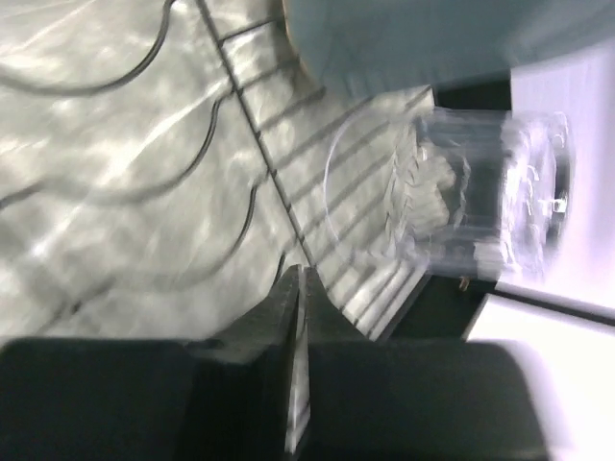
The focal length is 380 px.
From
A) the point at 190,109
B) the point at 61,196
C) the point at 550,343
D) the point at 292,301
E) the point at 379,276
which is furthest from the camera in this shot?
the point at 379,276

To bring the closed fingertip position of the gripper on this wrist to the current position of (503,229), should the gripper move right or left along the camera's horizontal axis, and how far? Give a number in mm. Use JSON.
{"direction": "right", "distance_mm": 86}

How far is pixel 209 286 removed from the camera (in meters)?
0.175

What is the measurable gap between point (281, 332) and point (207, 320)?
0.106 metres

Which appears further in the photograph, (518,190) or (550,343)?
(550,343)

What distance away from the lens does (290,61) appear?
0.189 meters

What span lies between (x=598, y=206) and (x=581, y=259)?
2.19 inches

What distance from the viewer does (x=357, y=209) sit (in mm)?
243

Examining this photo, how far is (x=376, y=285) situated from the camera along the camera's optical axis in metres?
0.270

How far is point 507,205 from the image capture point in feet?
0.520

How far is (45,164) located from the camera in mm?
123

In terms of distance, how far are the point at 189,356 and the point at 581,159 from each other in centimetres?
33.1

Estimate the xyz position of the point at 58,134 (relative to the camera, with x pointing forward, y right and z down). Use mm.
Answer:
(125, -85, -31)

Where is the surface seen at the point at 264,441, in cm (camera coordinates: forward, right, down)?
(6.6, -0.9, 3.7)

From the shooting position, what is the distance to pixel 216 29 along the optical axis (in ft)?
0.523

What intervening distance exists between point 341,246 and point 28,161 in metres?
0.163

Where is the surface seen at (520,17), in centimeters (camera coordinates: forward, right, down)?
(11.4, 6.3, -6.4)

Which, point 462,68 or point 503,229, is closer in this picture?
point 462,68

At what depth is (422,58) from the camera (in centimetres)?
14.4

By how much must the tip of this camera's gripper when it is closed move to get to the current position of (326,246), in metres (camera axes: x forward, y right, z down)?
(0.078, 0.012, -0.008)

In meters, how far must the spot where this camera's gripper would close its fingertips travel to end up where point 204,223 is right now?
0.052

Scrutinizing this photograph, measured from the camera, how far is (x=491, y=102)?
0.792 ft

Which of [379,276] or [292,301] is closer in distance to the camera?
[292,301]

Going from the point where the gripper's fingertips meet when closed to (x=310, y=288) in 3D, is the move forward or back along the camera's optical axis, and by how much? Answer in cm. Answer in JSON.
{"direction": "back", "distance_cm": 3.4}

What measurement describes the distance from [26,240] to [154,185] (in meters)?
0.046

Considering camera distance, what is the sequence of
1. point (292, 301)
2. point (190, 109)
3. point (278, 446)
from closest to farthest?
1. point (278, 446)
2. point (292, 301)
3. point (190, 109)

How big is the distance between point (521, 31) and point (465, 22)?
0.018m
